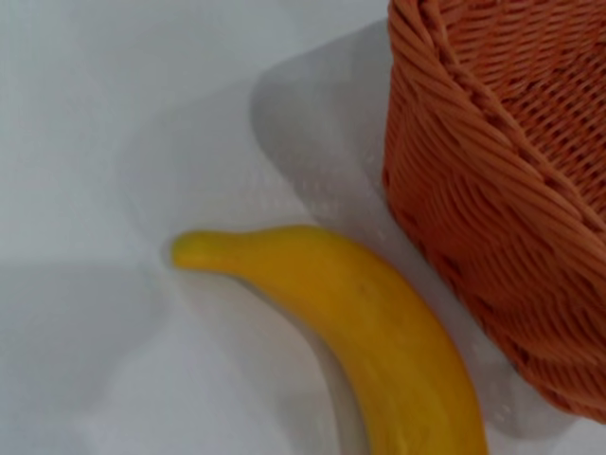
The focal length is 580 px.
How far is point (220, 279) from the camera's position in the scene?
0.791 ft

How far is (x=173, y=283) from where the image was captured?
0.779 ft

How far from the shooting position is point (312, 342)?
239 millimetres

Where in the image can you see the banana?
(369, 332)
